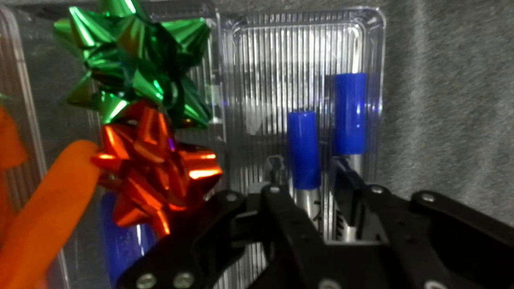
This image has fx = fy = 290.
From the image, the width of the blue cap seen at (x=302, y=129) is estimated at 1.7 cm.
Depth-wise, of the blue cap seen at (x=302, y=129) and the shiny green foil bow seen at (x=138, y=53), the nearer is the shiny green foil bow.
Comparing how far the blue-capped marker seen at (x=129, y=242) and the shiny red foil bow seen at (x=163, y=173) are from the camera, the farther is the blue-capped marker.
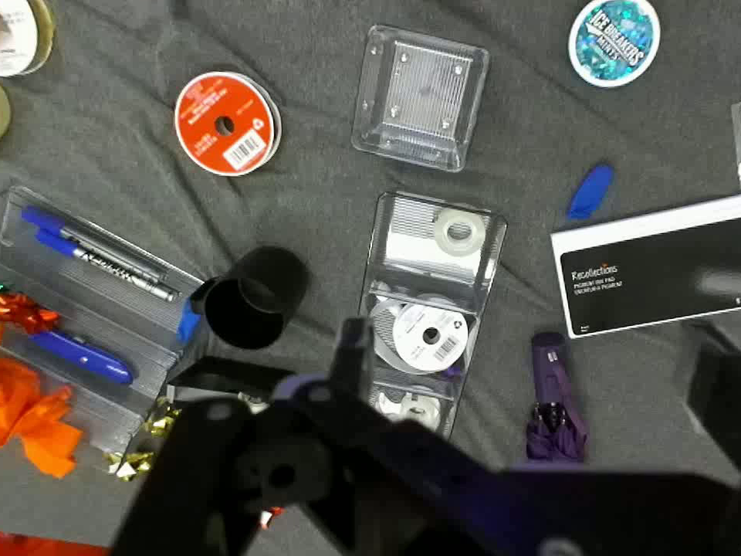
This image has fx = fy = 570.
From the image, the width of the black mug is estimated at 8.2 cm.
